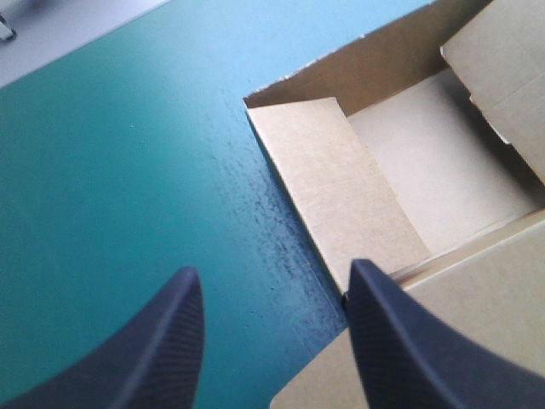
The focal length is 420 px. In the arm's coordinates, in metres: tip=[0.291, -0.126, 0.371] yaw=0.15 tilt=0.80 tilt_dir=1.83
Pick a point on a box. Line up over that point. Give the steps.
Box: pixel (405, 155)
Where the gripper would land: (313, 349)
Offset right in the image ≈ 0.111 m
Offset up in the image ≈ 0.187 m
Image right, in the arm's axes = (cos(yaw), sin(yaw)) = (cos(0.15), sin(0.15)) = (0.989, 0.149)
Image up, in the arm's axes = (-sin(yaw), cos(yaw)) = (-0.149, 0.989)
Move = offset right · image right + offset up · image up = 0.111 · (0.989, 0.149) + 0.187 · (-0.149, 0.989) = (0.082, 0.201) m
New position = tip + move = (0.291, -0.126) + (0.082, 0.201) = (0.373, 0.075) m
Length of the move = √(0.082² + 0.201²) = 0.217 m
Lined up before the move (within 0.02 m)? 0.217 ≥ 0.02, so no
